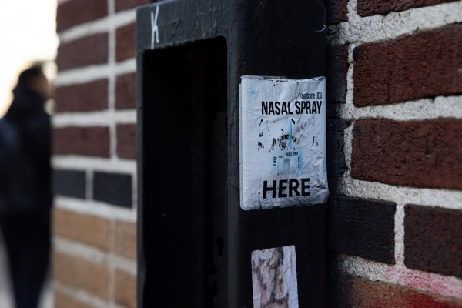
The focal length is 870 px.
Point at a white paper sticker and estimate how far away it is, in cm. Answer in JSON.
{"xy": [282, 142], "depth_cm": 104.3}
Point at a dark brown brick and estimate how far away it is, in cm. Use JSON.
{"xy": [362, 228], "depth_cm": 106.5}
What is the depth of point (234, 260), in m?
1.027
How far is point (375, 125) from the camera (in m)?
1.050
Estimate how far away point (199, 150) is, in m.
1.237
